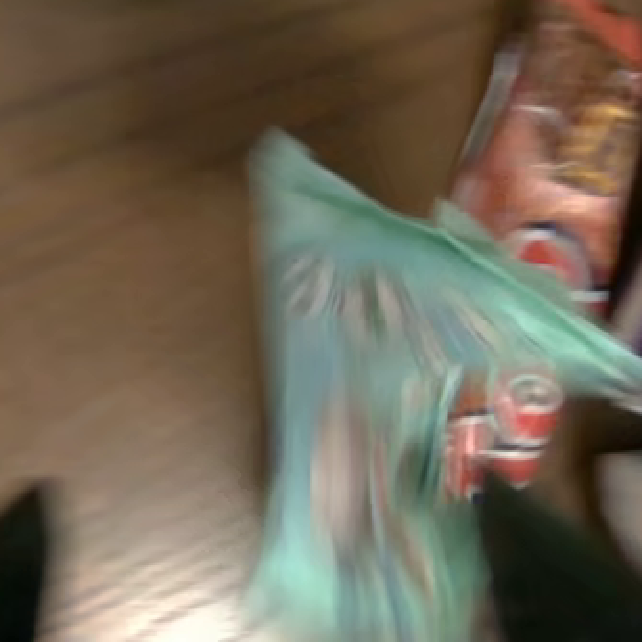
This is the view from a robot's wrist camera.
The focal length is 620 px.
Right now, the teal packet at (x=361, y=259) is 114 millimetres from the gripper tips.
